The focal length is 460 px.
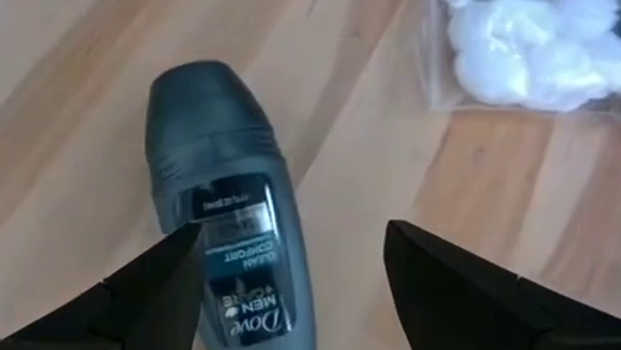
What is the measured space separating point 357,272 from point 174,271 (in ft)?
0.36

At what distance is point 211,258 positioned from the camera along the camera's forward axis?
0.14 metres

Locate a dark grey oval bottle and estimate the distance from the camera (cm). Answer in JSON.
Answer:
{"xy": [224, 224], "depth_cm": 13.8}

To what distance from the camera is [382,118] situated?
205 millimetres

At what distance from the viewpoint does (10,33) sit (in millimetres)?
189

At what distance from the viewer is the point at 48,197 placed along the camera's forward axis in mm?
167

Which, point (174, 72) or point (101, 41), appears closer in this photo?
point (174, 72)

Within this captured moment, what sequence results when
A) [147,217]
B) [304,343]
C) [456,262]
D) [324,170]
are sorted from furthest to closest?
[324,170]
[147,217]
[304,343]
[456,262]

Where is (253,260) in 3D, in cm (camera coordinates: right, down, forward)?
(-1.7, 2.6, 13.9)

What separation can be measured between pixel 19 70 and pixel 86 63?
28 mm

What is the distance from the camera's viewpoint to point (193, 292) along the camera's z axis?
91mm

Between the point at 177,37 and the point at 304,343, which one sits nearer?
the point at 304,343

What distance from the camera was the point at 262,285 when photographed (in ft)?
0.46

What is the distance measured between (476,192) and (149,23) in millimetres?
161

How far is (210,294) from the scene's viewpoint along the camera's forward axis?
0.453 feet

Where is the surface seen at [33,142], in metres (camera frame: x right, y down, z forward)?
(-0.111, -0.013, 0.173)

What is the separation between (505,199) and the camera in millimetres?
201

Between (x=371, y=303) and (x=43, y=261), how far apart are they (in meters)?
0.12
